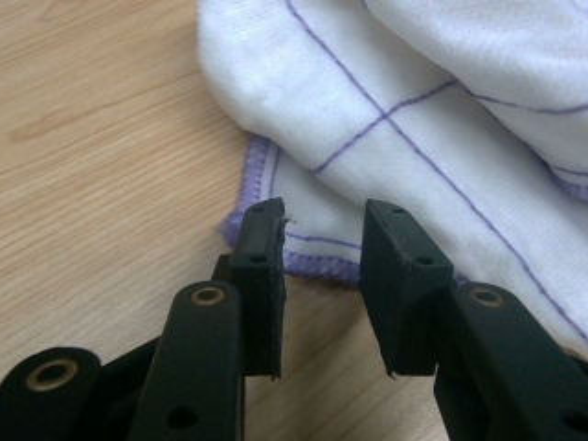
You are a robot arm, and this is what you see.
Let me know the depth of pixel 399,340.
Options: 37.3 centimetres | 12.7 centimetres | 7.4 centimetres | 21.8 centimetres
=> 7.4 centimetres
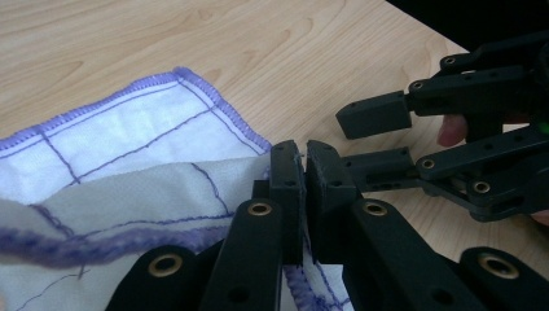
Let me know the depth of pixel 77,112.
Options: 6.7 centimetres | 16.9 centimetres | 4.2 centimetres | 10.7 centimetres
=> 16.9 centimetres
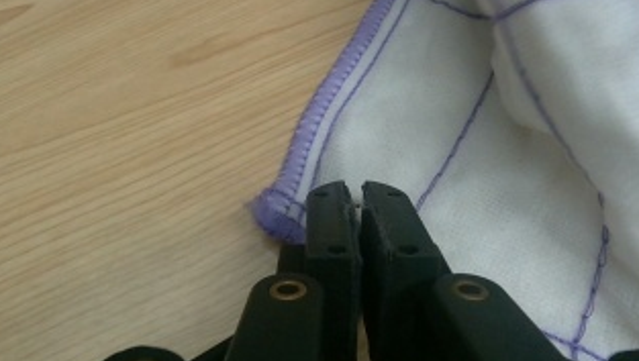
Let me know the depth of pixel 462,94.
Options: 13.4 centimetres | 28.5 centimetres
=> 13.4 centimetres
